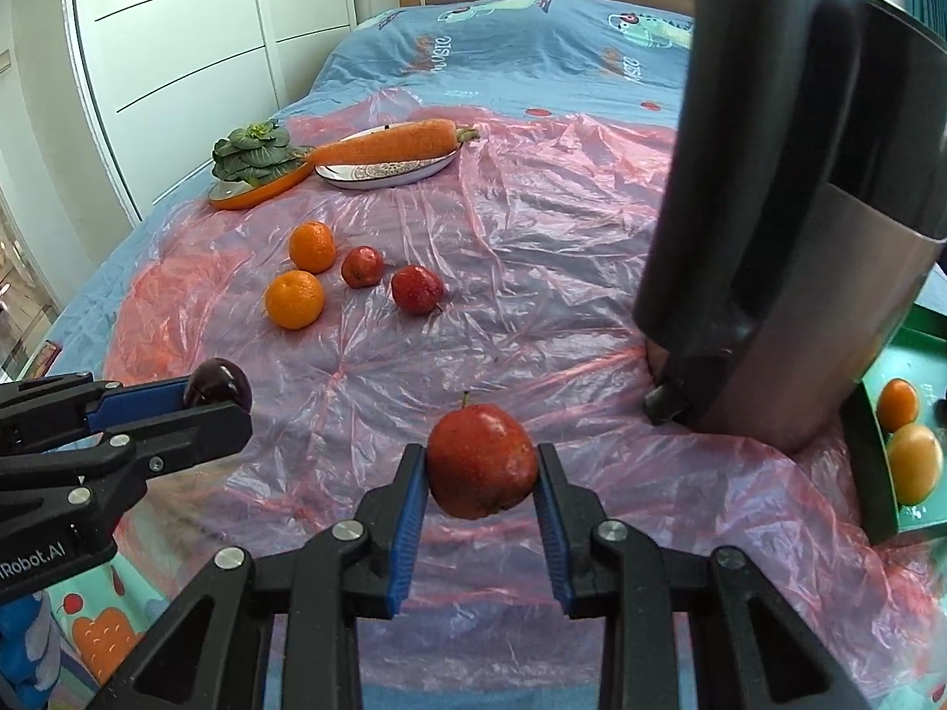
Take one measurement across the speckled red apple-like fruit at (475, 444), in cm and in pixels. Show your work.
Physical span ~ 3.4 cm
Edge pixels: (463, 401), (496, 514)
Span in pixels = sqrt((496 - 463)**2 + (514 - 401)**2) = 118 px
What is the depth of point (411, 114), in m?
0.547
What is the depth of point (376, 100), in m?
0.541
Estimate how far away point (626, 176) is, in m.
0.359
